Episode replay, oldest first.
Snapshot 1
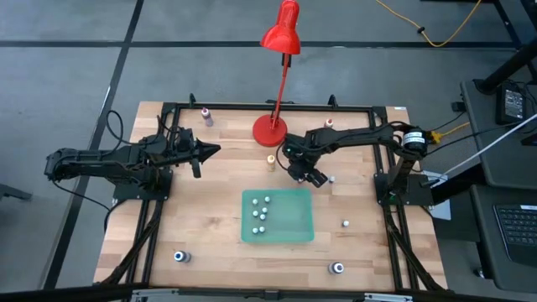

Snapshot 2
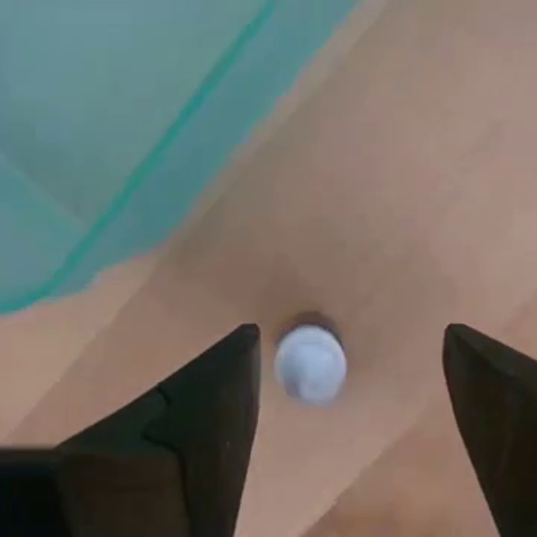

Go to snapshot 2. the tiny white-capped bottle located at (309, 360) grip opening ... 1.9 cm
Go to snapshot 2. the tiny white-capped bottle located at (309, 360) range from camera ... 12.3 cm
